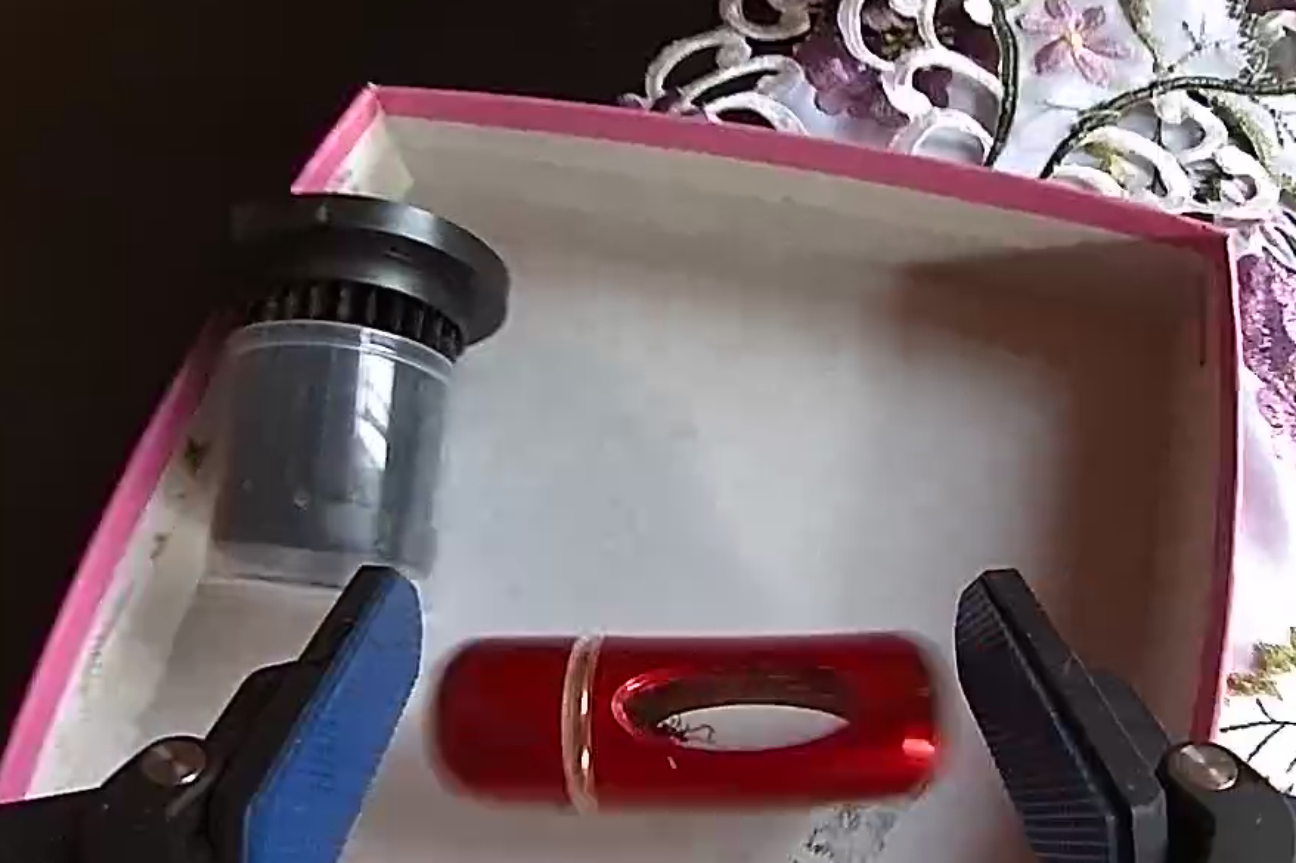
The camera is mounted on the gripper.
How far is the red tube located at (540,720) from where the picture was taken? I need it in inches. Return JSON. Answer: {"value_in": 3.6}
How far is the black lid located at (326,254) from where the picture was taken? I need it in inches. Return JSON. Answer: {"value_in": 5.5}
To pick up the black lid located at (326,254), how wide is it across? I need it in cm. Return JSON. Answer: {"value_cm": 2.0}
